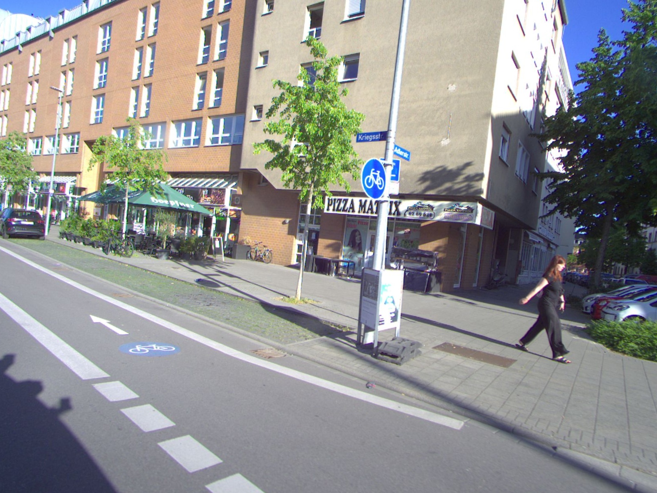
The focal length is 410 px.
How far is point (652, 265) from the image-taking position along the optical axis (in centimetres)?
5798

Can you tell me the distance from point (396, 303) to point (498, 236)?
2195 cm

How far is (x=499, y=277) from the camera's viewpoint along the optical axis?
70.8 feet

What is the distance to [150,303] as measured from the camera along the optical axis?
9419 millimetres

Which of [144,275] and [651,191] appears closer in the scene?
[144,275]

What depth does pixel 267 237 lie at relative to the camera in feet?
74.2

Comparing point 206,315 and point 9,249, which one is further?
point 9,249

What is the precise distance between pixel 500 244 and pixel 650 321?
15.6m

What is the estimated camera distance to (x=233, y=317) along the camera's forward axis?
27.4 feet

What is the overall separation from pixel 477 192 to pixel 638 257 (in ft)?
244

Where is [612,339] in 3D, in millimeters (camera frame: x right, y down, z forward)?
(6314, 1983, 8771)

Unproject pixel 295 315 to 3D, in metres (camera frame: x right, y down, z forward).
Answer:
(-0.73, 1.49, 9.04)

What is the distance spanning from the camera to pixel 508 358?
6.74 metres

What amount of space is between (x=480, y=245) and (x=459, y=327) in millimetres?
13484

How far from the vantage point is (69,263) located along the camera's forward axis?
15034 mm

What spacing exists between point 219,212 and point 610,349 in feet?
71.1

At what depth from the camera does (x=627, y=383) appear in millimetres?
5855

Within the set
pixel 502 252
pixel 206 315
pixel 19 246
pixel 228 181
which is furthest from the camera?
pixel 502 252

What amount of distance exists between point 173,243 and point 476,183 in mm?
13294

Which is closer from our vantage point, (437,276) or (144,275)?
(144,275)

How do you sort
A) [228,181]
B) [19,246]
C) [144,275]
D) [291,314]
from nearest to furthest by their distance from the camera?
[291,314] < [144,275] < [19,246] < [228,181]

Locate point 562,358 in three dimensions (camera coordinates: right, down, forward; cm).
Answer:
(394, 181, 666)

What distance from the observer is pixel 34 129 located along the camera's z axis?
134ft
